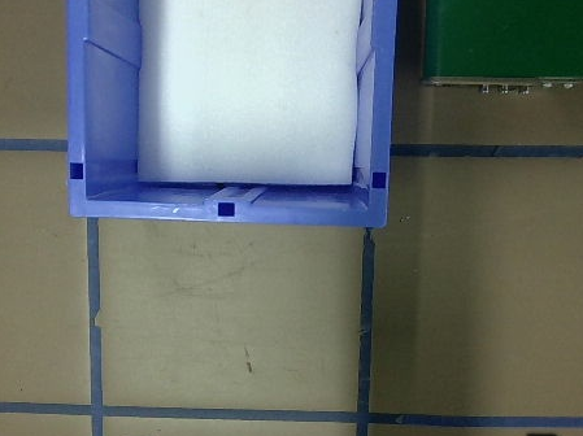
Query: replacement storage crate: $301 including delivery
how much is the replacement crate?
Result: $301 including delivery
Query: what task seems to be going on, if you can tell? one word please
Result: unclear
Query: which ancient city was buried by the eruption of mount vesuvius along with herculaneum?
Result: pompeii
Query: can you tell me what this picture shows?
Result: a blue plastic bin with a white pad inside sits on a tan surface marked with a grid of blue-grey lines, with part of a green object at the upper right.
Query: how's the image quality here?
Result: it's a bit grainy and dim, but the main shapes are clear enough.
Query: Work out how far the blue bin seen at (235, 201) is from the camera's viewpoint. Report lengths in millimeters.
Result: 432 millimeters
